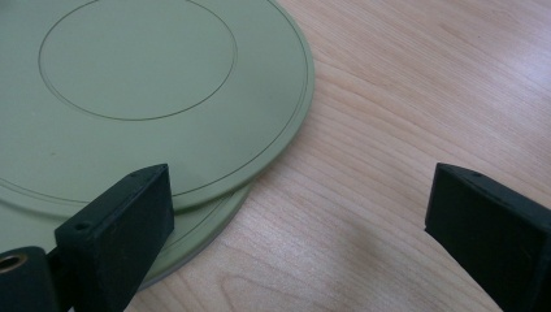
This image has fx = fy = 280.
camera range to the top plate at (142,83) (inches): 4
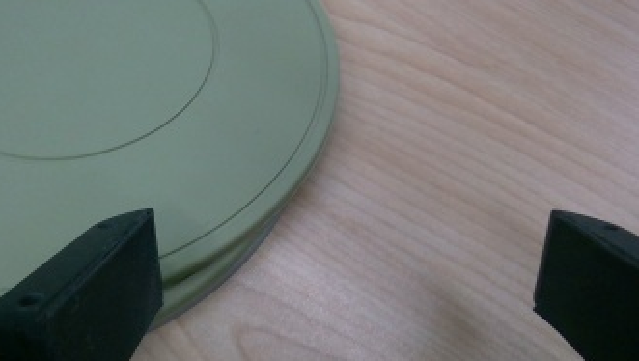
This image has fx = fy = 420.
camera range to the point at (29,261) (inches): 3
